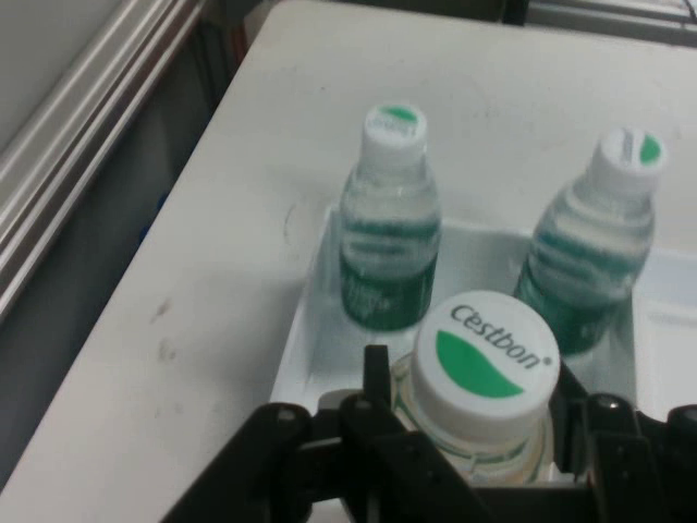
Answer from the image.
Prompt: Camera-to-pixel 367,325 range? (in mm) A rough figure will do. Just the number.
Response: 415

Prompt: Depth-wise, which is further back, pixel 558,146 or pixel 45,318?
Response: pixel 45,318

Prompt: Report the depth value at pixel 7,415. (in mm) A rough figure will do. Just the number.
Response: 694

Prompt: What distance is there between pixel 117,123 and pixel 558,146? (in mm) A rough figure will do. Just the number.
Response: 469

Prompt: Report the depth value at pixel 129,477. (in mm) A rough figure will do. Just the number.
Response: 410

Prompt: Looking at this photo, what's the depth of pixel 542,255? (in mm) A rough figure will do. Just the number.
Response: 370

